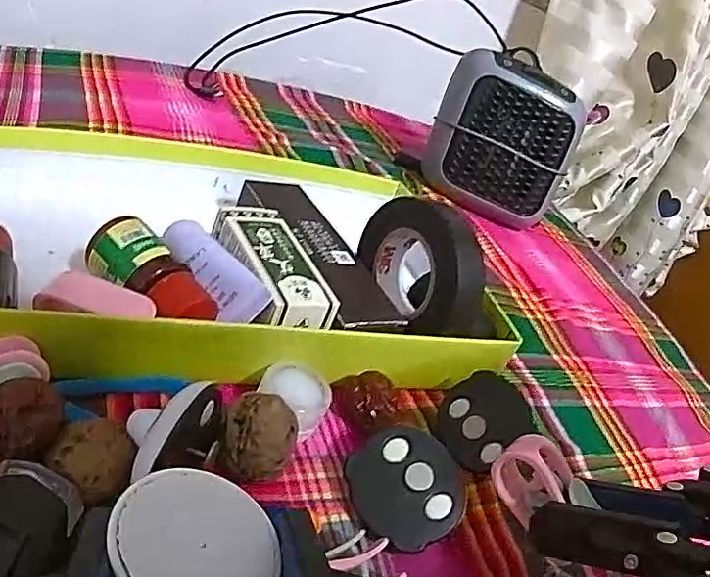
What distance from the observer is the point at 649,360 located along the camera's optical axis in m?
0.443

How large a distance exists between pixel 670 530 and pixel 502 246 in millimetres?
332

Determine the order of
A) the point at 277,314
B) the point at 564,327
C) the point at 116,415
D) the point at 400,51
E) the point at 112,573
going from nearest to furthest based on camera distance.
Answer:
the point at 112,573 → the point at 116,415 → the point at 277,314 → the point at 564,327 → the point at 400,51

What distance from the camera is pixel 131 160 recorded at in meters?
0.308

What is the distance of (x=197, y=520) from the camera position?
4.03 inches

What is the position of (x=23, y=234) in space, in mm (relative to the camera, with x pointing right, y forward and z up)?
(-154, 252, 29)

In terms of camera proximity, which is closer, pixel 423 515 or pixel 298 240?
pixel 423 515

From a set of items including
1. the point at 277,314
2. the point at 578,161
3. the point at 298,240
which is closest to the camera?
the point at 277,314

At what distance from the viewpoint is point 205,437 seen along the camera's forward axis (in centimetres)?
17.5

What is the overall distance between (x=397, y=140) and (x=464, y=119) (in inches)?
5.31

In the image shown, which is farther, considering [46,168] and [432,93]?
[432,93]

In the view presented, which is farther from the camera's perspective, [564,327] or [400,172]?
[400,172]

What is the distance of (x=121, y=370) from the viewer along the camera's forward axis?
203 millimetres

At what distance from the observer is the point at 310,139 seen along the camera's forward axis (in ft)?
1.630

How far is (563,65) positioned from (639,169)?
0.913 ft

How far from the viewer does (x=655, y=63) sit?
808 millimetres

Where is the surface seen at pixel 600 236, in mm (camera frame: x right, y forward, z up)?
(460, 1049, 104)

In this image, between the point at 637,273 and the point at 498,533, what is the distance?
3.256ft

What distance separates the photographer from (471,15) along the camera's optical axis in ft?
2.556

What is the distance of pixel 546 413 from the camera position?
1.034 feet

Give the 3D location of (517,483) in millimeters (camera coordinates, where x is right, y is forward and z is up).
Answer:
(59, 196, -64)

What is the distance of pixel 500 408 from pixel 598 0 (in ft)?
2.236

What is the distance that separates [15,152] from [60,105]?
13.6 centimetres
